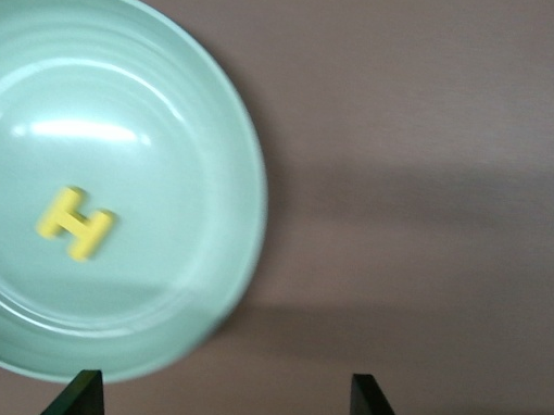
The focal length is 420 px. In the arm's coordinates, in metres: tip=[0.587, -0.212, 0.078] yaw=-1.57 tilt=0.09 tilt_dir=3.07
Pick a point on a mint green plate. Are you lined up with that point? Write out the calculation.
Mint green plate: pixel (49, 84)
Spot straight below the gripper: (237, 317)
Error right in the picture ≈ -0.093 m
Error up in the picture ≈ 0.131 m
Picture right, in the arm's axes = (cos(yaw), sin(yaw)) = (cos(-1.57), sin(-1.57)) = (0.001, -1.000)
Picture up, in the arm's axes = (-sin(yaw), cos(yaw)) = (1.000, 0.001)
Move = error right · picture right + error up · picture up = -0.093 · (0.001, -1.000) + 0.131 · (1.000, 0.001) = (0.131, 0.093) m
Goal = tip + move = (0.587, -0.212) + (0.131, 0.093) = (0.718, -0.119) m
Distance to move = √(0.131² + 0.093²) = 0.161 m
Lined up (within 0.02 m)? 0.161 ≥ 0.02, so no
